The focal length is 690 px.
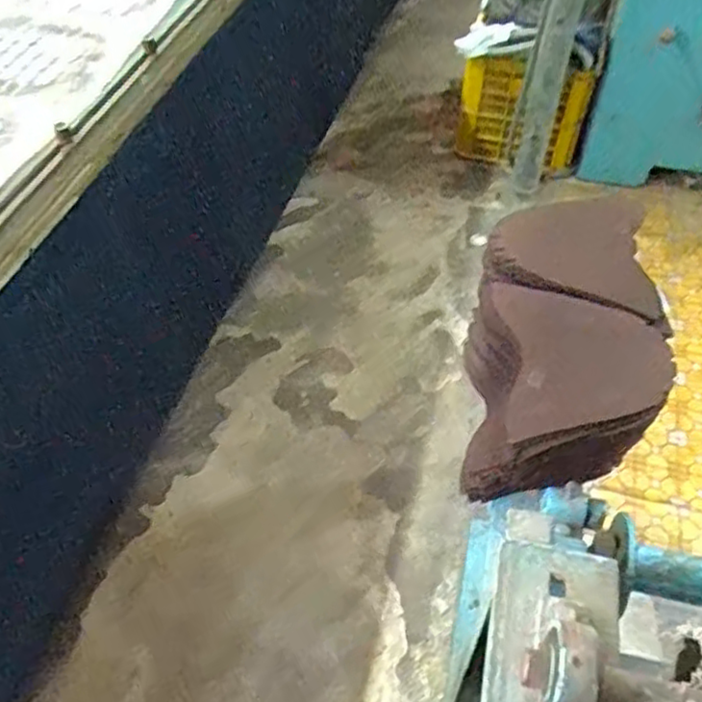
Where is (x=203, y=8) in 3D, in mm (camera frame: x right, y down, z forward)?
(-279, -648, 1299)

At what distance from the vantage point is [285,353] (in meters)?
1.77

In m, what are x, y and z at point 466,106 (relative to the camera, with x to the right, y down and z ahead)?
(0.346, -0.730, 2.050)

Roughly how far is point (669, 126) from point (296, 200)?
110.3 centimetres

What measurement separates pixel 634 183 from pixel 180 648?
5.967ft

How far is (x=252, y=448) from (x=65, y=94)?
2.757 ft

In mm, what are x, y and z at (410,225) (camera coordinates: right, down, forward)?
(175, -371, 2031)

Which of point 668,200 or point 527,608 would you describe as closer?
point 527,608

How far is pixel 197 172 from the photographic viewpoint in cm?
136.9

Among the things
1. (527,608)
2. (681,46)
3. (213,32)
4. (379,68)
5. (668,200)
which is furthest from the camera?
(379,68)

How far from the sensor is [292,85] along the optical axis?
1.88 meters

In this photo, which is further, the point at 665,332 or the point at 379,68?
the point at 379,68

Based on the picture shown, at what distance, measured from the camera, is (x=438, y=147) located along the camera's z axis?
2173mm

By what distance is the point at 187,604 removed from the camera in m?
1.42

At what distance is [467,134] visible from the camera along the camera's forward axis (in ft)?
6.94

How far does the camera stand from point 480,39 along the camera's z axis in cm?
186.3

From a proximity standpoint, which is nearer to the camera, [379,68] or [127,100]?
[127,100]

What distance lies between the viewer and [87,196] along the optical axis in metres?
1.04

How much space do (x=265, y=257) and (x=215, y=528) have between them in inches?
31.45

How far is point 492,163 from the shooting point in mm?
2058

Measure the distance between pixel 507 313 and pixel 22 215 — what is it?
0.68 meters

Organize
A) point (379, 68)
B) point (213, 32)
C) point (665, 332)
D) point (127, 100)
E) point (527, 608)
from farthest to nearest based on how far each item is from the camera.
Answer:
point (379, 68) → point (213, 32) → point (127, 100) → point (665, 332) → point (527, 608)

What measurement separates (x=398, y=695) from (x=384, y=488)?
425mm
